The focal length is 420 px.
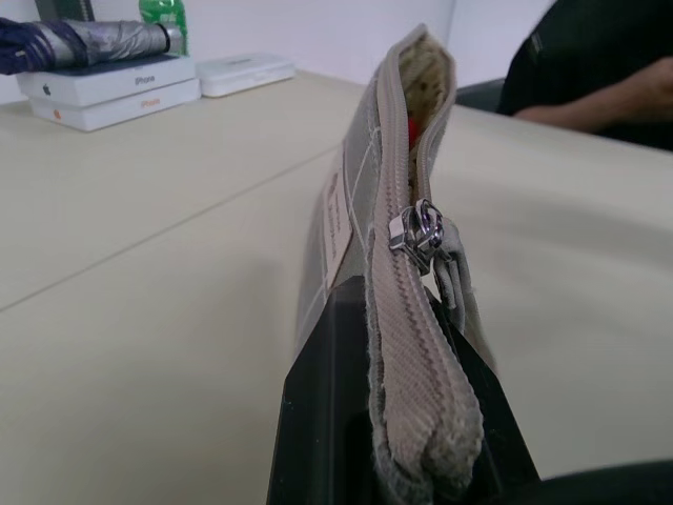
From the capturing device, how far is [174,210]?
314 mm

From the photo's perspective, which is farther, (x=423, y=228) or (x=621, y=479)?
(x=423, y=228)

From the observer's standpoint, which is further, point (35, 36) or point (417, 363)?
point (35, 36)

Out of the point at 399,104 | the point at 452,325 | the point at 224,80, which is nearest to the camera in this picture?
the point at 452,325

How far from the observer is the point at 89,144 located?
0.413 metres

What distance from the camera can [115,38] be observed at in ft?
1.529

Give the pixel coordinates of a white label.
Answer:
[333, 226]

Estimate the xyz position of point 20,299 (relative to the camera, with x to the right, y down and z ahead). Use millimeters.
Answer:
(-176, 25, 228)

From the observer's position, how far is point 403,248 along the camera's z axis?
0.073 metres

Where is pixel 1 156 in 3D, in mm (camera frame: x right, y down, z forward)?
(-312, -91, 381)

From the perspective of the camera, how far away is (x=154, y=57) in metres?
0.513

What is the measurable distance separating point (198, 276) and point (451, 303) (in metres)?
0.204

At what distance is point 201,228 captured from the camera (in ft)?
0.969

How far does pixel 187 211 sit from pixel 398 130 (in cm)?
24.5

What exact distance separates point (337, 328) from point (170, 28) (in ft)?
1.962

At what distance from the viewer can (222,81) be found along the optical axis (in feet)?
1.836

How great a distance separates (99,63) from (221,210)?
30.1 centimetres

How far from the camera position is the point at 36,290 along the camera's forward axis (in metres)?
0.235
